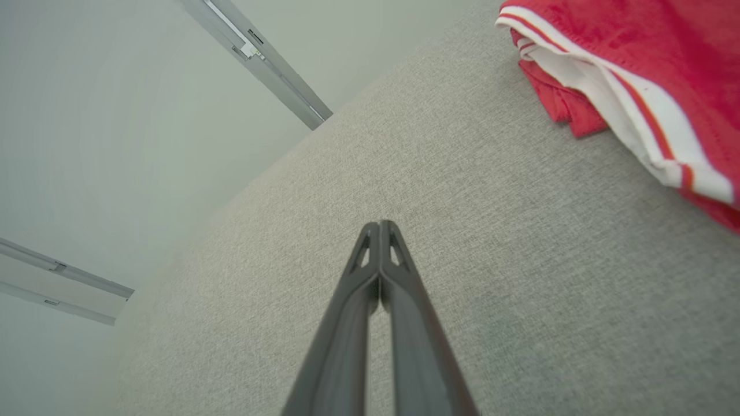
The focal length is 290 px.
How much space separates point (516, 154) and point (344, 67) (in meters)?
0.596

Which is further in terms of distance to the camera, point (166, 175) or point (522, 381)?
point (166, 175)

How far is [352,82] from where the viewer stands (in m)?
0.697

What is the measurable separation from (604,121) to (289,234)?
24.6 centimetres

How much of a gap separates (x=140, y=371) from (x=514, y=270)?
0.422 metres

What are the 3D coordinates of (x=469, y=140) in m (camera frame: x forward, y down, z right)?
(0.200, -0.046, 0.071)

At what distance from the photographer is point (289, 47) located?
24.63 inches

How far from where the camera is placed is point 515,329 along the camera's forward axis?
0.416 feet

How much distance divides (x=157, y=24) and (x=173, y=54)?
2.26 inches

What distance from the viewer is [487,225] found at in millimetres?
159

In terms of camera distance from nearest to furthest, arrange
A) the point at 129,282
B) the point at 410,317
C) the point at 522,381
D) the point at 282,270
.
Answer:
the point at 410,317
the point at 522,381
the point at 282,270
the point at 129,282

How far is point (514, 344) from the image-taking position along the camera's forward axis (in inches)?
4.90

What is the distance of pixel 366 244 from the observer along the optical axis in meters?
0.095

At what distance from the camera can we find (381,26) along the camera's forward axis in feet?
2.049

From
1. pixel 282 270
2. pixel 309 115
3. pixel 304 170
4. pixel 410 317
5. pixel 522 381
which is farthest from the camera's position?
pixel 309 115

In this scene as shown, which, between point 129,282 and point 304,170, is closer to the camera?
point 304,170

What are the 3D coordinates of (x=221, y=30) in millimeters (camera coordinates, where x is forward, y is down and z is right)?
(583, -364, -304)

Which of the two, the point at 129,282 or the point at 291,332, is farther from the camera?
the point at 129,282

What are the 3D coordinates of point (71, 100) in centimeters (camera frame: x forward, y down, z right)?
(60.2, -23.2, -65.7)

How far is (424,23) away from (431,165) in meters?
0.571

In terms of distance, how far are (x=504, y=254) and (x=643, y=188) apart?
67mm

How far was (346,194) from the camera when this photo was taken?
254mm

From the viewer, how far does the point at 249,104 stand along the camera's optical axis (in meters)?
0.685
